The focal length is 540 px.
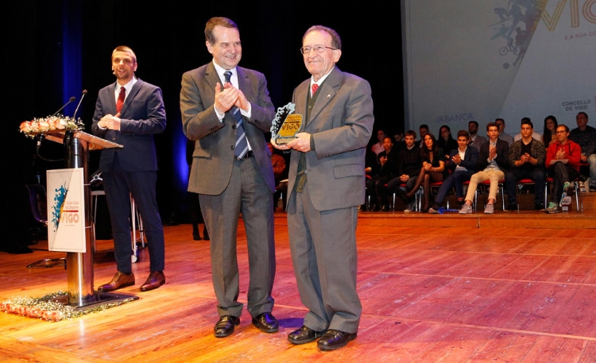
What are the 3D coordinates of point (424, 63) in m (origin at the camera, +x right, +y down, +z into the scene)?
(2.34, -2.17, 9.88)

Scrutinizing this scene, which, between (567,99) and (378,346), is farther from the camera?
(567,99)

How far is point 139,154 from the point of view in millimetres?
3668

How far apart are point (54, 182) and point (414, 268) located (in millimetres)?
2660

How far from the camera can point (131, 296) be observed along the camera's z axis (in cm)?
340

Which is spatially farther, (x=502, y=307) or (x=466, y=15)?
(x=466, y=15)

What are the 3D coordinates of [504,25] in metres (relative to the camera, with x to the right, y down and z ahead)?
(3.46, -2.63, 9.00)

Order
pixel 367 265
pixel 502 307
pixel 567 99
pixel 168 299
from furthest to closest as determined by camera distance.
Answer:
pixel 567 99 > pixel 367 265 > pixel 168 299 > pixel 502 307

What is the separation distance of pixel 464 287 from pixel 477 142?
5.31m

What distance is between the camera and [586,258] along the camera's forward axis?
171 inches

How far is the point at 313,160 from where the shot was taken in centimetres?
237

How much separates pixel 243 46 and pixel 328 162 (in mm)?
8184

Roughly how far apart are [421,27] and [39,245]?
24.1 ft

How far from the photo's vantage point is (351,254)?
2373mm

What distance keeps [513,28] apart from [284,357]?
27.2 ft

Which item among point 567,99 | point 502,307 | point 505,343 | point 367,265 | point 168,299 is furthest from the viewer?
point 567,99

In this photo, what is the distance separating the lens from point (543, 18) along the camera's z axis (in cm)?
867

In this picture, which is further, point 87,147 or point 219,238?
point 87,147

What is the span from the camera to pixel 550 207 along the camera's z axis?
22.2ft

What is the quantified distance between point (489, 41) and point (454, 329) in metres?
7.73

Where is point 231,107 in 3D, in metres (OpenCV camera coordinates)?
(-0.31, -0.35, 2.51)

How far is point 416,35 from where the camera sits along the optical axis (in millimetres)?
9969

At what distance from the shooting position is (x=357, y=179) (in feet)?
7.85
